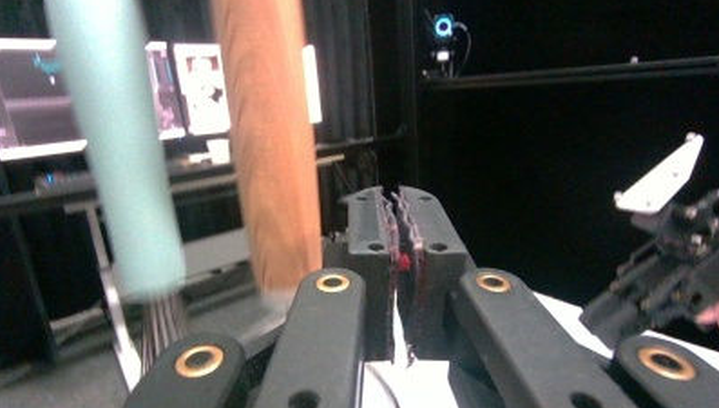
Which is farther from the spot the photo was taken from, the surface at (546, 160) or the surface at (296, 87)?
surface at (546, 160)

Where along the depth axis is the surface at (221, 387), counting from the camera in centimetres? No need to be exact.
5

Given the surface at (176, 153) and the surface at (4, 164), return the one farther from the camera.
surface at (176, 153)

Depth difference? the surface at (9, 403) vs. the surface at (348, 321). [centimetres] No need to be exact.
128

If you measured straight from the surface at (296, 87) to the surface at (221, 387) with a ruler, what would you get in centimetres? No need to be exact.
13

